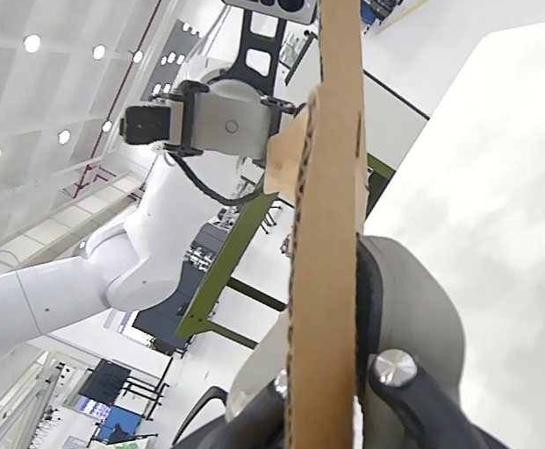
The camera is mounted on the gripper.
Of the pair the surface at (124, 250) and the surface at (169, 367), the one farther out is the surface at (169, 367).
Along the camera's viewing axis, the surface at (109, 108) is 7.4 m out.
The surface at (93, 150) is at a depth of 7.5 m.
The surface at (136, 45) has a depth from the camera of 7.2 m.
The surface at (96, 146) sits 7.5 m from the camera.
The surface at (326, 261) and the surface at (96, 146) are 8.0 m apart.
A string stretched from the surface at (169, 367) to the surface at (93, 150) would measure 3.8 m.
